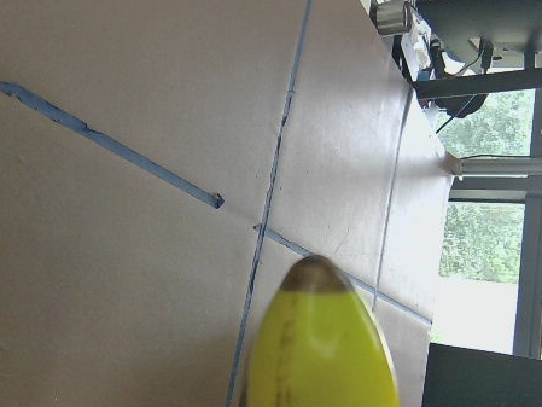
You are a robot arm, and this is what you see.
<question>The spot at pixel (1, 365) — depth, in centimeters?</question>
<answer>About 36.6 centimeters.</answer>
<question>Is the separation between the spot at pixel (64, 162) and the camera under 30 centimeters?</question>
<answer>No.</answer>
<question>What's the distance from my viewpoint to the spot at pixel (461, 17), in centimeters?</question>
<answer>About 103.3 centimeters.</answer>
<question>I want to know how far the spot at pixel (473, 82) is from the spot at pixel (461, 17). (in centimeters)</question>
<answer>About 19.5 centimeters.</answer>
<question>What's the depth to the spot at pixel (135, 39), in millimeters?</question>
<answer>About 465 millimeters.</answer>
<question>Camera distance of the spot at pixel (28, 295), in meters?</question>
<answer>About 0.383 meters.</answer>
